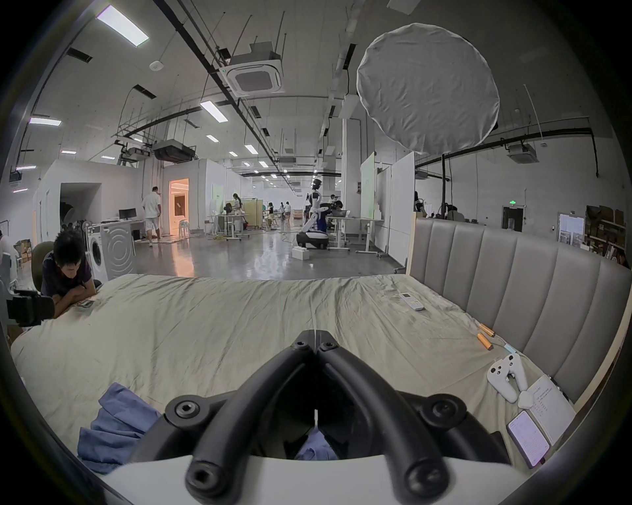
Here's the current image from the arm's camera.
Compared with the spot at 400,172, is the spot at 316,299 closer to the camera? Yes.
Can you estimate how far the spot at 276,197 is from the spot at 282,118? 311 cm.
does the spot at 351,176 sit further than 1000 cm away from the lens No.
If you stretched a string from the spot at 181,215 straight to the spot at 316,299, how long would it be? 747 cm.
